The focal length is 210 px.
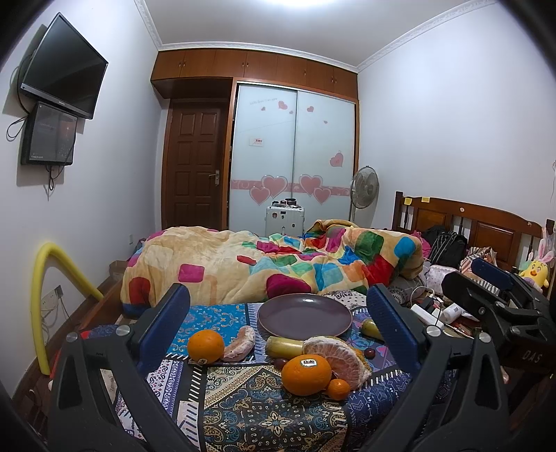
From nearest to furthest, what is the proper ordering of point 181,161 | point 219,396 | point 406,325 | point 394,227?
point 406,325, point 219,396, point 394,227, point 181,161

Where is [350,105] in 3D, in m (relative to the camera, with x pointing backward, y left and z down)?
(-2.296, -0.901, -1.493)

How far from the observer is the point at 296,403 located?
208 mm

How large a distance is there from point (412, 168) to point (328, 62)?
172.8 cm

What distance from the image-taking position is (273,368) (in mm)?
282

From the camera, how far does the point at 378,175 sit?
2051mm

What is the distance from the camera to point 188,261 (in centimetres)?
74.2

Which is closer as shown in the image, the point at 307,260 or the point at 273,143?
the point at 307,260

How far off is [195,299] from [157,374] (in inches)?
15.71

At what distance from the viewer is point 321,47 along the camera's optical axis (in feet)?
6.076

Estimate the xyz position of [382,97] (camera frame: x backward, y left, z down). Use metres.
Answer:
(-1.836, -1.129, -1.379)

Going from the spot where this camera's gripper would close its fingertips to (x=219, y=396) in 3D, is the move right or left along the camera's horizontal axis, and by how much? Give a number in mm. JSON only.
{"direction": "left", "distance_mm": 81}

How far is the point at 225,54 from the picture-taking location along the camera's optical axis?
1841mm

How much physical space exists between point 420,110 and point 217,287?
1.988 meters

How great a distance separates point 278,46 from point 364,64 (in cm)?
110.9

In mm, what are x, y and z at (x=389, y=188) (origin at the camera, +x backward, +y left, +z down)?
(-1904, -1091, -357)

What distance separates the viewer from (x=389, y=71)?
1625 mm

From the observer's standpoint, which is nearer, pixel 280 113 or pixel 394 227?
pixel 394 227

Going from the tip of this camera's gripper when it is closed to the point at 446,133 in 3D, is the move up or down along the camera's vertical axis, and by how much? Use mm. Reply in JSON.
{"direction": "up", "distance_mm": 726}

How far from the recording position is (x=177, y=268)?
69.9cm

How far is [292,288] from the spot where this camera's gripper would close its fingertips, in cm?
56.0

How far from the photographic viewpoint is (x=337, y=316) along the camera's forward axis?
0.420 meters

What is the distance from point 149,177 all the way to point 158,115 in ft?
2.869

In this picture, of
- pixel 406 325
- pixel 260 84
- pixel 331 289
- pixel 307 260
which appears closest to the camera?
pixel 406 325

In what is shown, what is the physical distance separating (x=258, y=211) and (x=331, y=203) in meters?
0.857

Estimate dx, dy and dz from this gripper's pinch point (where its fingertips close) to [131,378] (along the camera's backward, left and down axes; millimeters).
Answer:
(91, 44, 11)

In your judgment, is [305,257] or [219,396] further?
[305,257]
